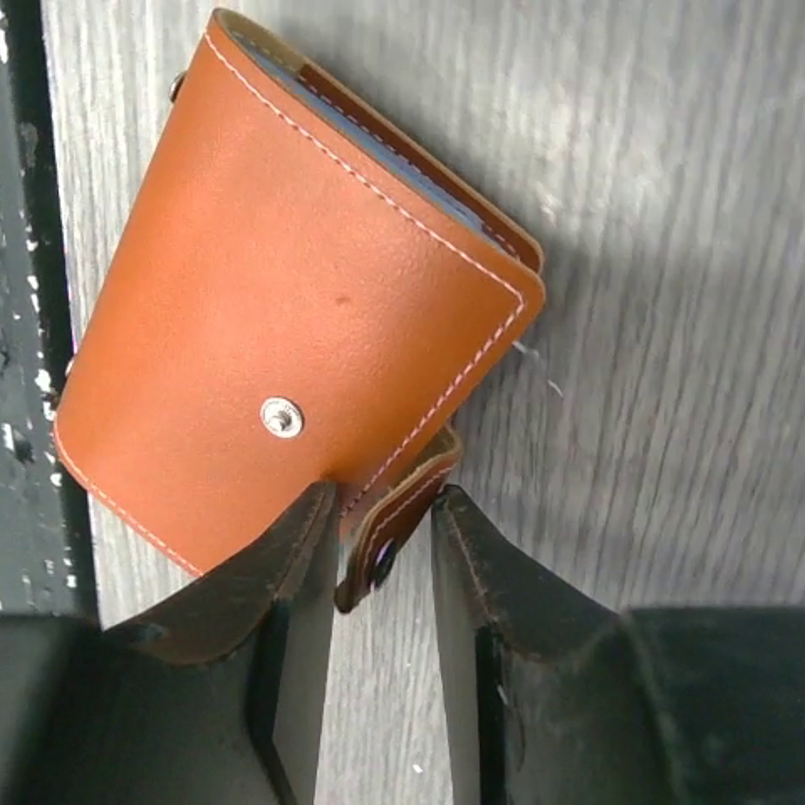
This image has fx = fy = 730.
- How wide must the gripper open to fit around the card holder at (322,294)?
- About 73 millimeters.
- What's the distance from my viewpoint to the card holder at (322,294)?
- About 124 millimeters.
